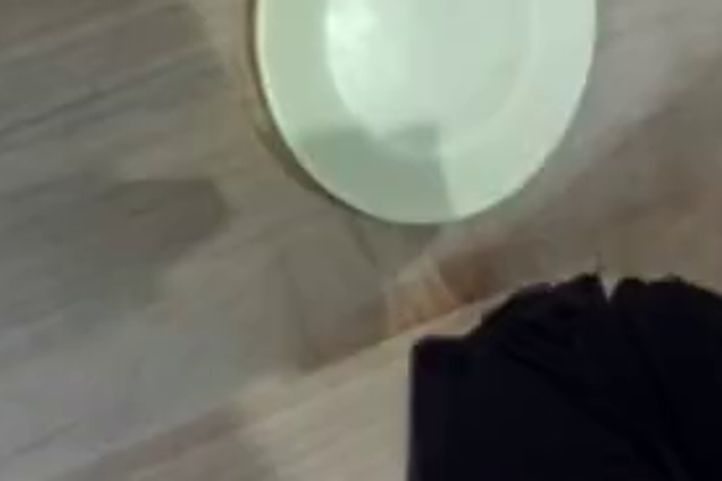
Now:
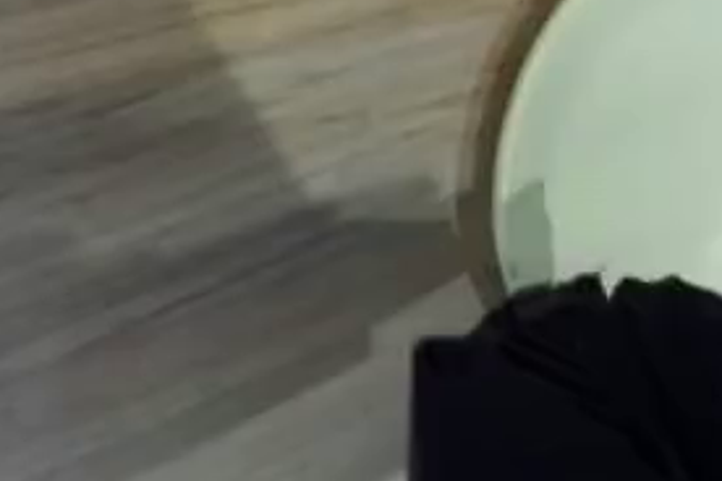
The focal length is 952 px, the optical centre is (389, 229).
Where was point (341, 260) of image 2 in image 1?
[121, 114]
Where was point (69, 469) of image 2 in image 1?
out of view
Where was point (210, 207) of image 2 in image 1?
out of view
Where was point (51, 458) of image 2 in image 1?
out of view
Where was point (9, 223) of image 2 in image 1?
out of view
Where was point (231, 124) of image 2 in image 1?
out of view
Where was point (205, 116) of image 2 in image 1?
out of view
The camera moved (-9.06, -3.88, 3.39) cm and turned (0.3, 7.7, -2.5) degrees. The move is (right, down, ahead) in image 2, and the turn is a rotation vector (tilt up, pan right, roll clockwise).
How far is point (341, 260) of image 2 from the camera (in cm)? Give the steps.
In image 1: (121, 114)
Lens distortion: small
Without the rotation = (121, 114) rotated by (-0.3, -7.7, 2.5) degrees = (-18, 99)
Parallax in x = -18 - 341 = -359 px
Pixels from centre = -18 - 389 = -407 px
Depth = (focal length × move right - pixels from centre × move ahead) / parallax = (952 × (-9.06) - (-407) × 3.39) / (-359) = (-8625.12 - (-1379.73)) / (-359) = -7245.39 / (-359) = 20.2 cm
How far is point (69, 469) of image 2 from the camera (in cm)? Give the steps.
In image 1: out of view, so can't triangulate
Depth ≈ 17.8 cm
